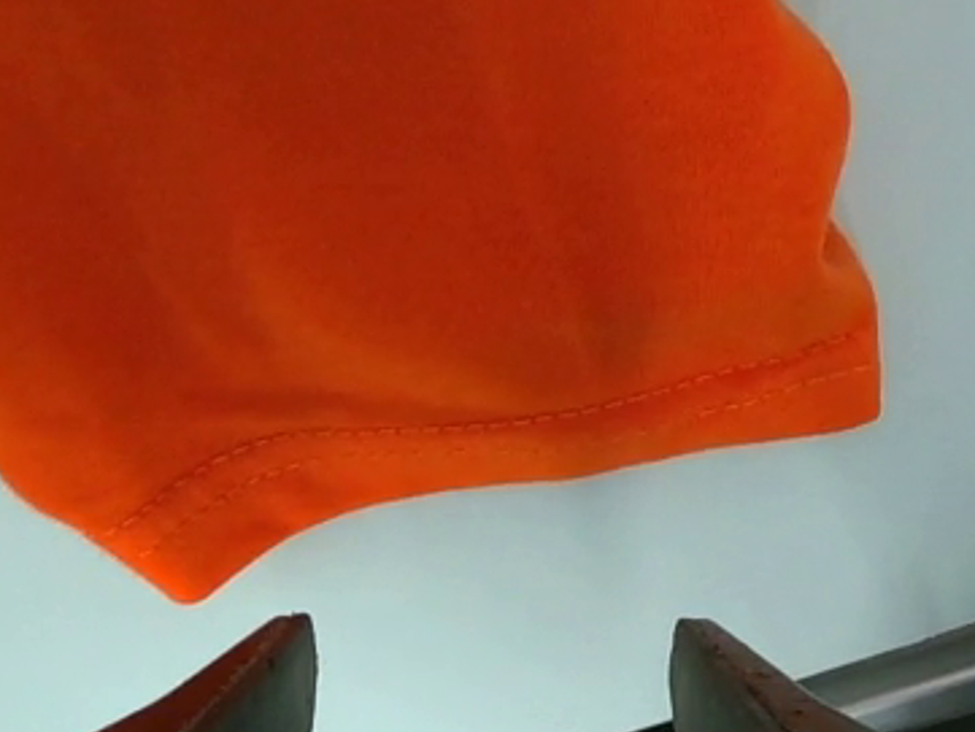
I need the distance from the fingertips to the orange cloth at 282,195. Measure in cm. Digits only.
Answer:
6.7
